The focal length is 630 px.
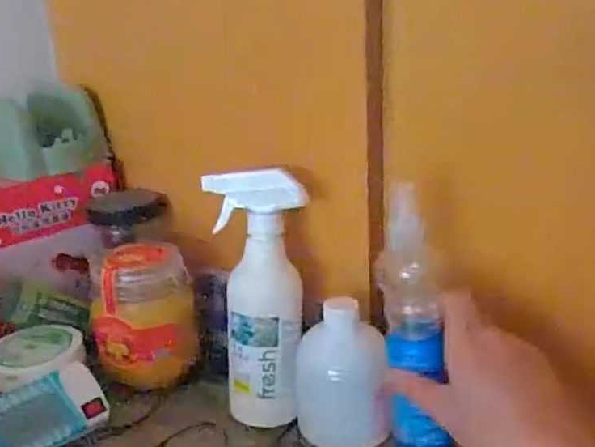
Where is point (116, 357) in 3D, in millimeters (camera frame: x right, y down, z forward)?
(-183, 135, 609)

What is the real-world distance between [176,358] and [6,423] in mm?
168

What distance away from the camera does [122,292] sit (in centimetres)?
59.7

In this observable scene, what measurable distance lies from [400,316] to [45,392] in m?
0.345

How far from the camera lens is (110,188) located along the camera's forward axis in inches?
28.94

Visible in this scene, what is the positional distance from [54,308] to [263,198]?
1.035 ft

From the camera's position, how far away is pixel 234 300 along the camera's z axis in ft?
1.783

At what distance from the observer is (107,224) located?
731 mm

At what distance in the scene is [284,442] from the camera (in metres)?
0.544

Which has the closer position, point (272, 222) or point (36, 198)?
point (272, 222)

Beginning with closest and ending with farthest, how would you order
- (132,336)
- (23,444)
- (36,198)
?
1. (23,444)
2. (132,336)
3. (36,198)

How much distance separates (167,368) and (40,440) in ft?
0.448

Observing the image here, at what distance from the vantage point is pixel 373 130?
1.692 feet

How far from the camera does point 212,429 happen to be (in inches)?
22.54

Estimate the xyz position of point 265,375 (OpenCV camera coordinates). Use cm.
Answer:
(-2.9, 13.4, 53.8)

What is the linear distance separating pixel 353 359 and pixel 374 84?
0.732 feet

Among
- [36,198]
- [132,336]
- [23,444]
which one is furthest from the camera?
[36,198]

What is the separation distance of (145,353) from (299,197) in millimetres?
227

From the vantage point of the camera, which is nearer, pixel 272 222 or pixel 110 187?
pixel 272 222

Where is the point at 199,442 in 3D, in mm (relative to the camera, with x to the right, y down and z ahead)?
(-90, 200, 549)

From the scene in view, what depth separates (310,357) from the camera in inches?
20.88

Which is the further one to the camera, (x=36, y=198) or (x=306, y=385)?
(x=36, y=198)

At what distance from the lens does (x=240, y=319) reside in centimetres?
53.6
